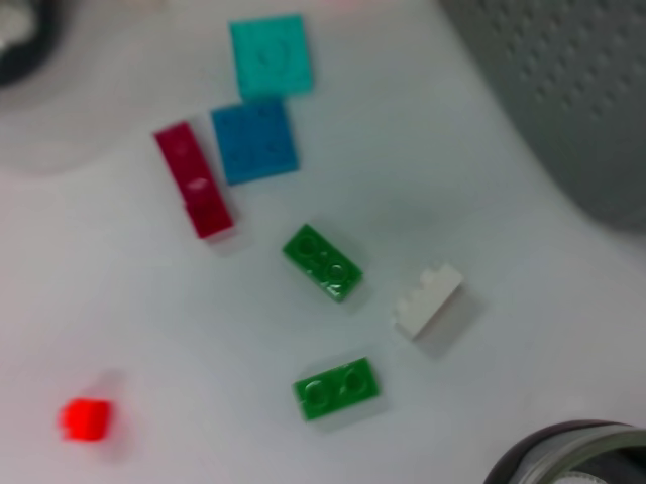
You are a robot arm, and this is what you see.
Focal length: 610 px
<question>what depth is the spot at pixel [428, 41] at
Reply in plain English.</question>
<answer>Approximately 28.7 centimetres.</answer>
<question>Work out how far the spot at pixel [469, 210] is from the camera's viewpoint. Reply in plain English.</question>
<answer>About 27.1 centimetres.</answer>
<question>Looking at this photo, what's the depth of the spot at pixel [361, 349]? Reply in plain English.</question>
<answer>I'd estimate 25.8 centimetres.</answer>
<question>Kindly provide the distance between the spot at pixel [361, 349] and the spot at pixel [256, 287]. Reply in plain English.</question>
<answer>It's about 5.2 centimetres.</answer>
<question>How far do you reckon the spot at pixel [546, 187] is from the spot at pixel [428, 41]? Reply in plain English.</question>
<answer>Roughly 8.7 centimetres.</answer>
